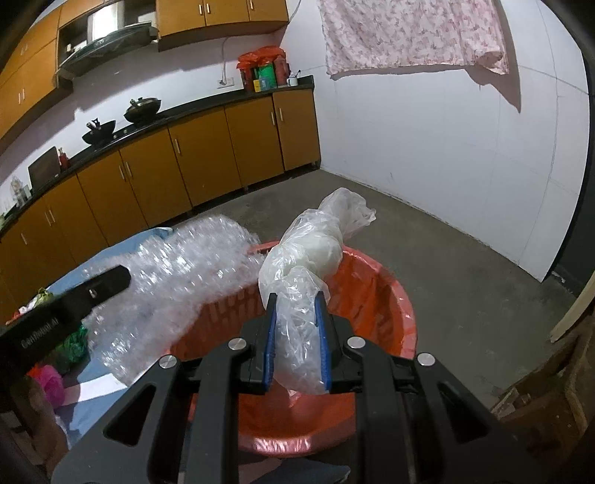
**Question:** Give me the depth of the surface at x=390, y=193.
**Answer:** Looking through the camera, the surface at x=390, y=193 is about 1415 millimeters away.

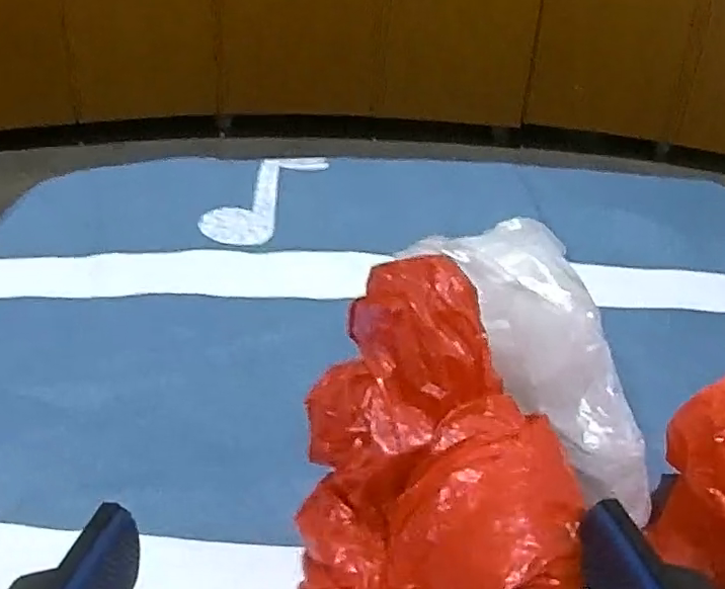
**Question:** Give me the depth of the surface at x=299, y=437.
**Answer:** Looking through the camera, the surface at x=299, y=437 is about 179 millimeters away.

